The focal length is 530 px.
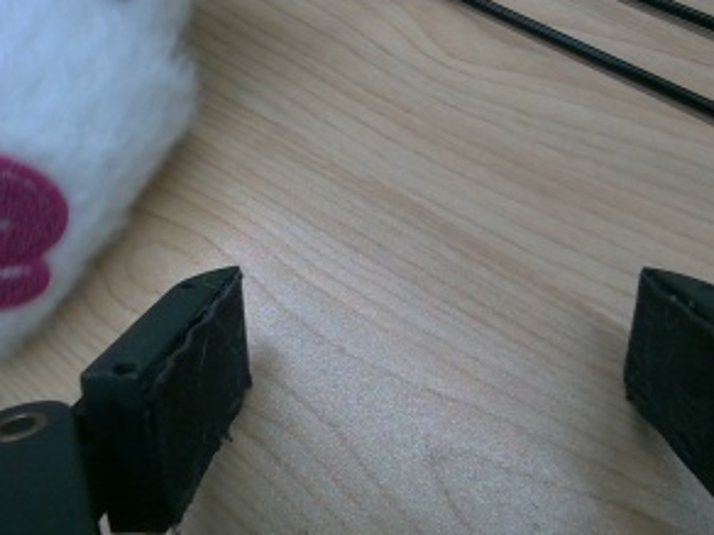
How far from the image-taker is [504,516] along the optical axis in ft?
0.299

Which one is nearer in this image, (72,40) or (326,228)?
(72,40)

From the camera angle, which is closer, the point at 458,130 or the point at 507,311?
the point at 507,311

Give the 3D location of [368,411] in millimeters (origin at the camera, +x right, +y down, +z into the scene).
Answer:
(2, 28, 102)

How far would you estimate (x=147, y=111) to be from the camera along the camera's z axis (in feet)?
0.382

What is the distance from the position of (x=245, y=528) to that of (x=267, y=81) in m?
0.111

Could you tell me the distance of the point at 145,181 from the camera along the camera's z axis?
0.125 metres

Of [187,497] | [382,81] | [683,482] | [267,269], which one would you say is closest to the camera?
[187,497]

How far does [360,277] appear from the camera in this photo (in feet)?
0.380

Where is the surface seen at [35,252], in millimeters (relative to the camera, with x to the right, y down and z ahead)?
(-63, -3, 108)

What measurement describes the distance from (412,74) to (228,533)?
4.65 inches

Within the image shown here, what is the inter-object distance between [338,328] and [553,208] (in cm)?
5.7

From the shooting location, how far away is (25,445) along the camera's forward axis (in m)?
0.059

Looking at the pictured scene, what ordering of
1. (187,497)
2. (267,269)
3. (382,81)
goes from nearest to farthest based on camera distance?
(187,497), (267,269), (382,81)

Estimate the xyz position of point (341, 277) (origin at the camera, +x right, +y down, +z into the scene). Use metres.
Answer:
(-0.003, 0.002, 0.116)

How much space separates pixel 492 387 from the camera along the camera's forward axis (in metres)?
0.102

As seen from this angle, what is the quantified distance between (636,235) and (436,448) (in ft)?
0.215

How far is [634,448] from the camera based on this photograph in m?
0.095

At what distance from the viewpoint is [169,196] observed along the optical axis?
0.131m

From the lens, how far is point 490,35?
15.1 cm

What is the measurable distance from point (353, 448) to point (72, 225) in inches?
2.84

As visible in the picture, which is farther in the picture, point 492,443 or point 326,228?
point 326,228

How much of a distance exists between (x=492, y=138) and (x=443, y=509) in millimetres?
87
